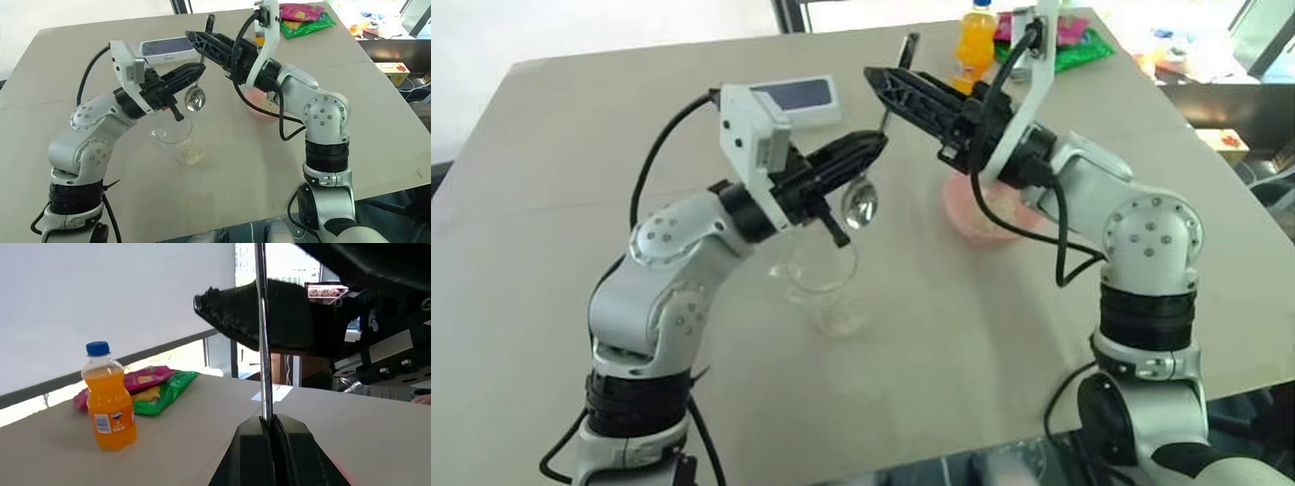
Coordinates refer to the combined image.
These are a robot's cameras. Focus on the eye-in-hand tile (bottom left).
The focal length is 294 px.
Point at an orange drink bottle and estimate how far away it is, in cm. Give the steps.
Location: (108, 407)
Endpoints: (98, 342), (117, 449)
Apparent size = √((117 - 98)² + (449 - 342)²) = 109 px
True size ≈ 16.4 cm
Depth = focal length · true size / apparent size = 294 · 16.4 / 109 = 44.2 cm
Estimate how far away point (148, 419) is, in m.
0.548
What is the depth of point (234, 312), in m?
0.111
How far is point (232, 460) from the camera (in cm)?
7.1
